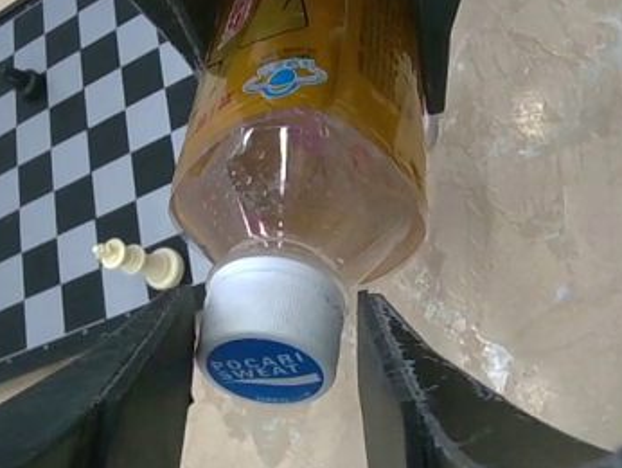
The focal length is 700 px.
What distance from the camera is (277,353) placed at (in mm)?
141

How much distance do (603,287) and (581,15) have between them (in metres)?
0.148

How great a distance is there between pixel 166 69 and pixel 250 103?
1.120 feet

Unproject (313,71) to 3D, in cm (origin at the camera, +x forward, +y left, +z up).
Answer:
(16.2, -0.1, 3.8)

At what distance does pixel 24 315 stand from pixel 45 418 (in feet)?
1.438

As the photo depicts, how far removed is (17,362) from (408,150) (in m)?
0.397

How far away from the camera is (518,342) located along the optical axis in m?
0.351

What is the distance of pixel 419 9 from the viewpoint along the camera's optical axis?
20.0 centimetres

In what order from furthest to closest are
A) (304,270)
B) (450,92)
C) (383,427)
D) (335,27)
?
(450,92) > (335,27) > (304,270) > (383,427)

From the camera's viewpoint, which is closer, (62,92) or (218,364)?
(218,364)

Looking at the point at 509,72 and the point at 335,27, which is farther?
the point at 509,72

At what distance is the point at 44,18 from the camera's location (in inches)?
21.89

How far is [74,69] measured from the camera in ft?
1.718

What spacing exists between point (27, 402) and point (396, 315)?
6.3cm

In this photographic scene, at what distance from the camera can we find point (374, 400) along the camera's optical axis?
0.349 feet

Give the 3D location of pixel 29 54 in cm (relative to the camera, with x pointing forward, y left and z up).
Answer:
(55.4, 22.6, 14.4)

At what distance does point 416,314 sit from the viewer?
379 millimetres

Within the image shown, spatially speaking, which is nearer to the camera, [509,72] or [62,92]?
[509,72]

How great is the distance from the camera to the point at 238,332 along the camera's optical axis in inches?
5.46

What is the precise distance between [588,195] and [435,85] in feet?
0.515

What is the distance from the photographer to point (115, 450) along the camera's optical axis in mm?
85

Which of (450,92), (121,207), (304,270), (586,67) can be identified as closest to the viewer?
(304,270)

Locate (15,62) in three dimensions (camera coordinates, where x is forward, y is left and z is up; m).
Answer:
(0.561, 0.241, 0.140)
